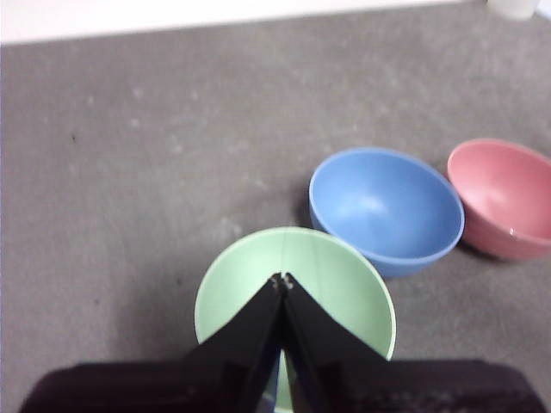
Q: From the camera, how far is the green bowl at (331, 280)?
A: 0.345m.
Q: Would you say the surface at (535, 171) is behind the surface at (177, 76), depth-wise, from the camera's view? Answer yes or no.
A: No.
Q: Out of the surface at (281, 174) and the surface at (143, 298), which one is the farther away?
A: The surface at (281, 174).
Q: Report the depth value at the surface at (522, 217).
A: 0.459m.
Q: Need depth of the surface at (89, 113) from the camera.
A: 0.542m.
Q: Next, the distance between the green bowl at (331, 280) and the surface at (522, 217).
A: 0.268m.
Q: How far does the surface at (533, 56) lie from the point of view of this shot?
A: 0.769m.
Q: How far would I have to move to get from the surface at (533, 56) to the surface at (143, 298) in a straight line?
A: 0.834m.
